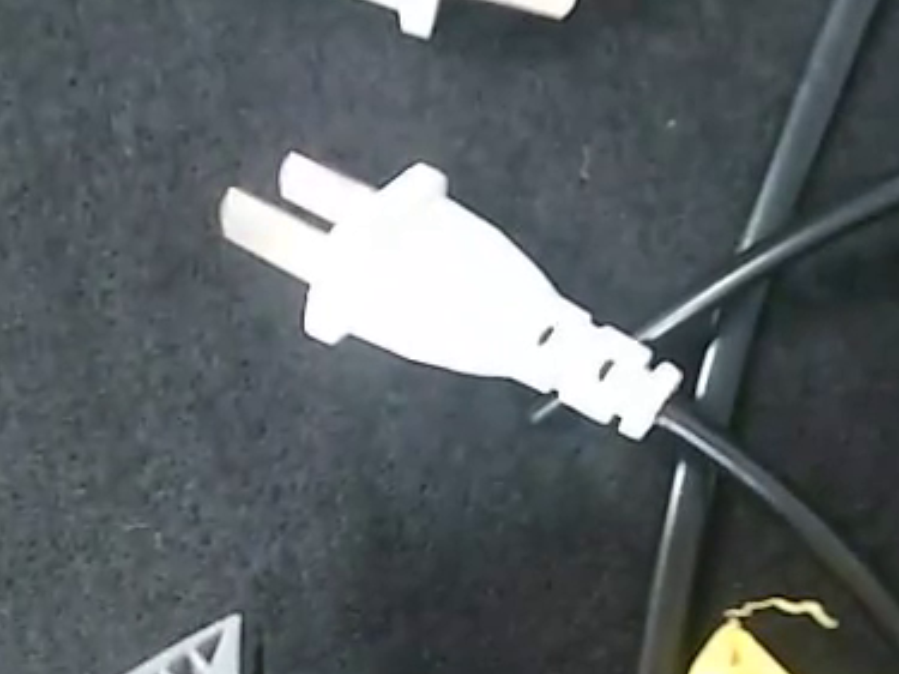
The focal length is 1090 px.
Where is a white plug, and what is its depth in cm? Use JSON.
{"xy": [413, 277], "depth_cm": 11.8}
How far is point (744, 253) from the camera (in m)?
0.12
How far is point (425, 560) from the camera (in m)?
0.14
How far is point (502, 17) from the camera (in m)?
0.14
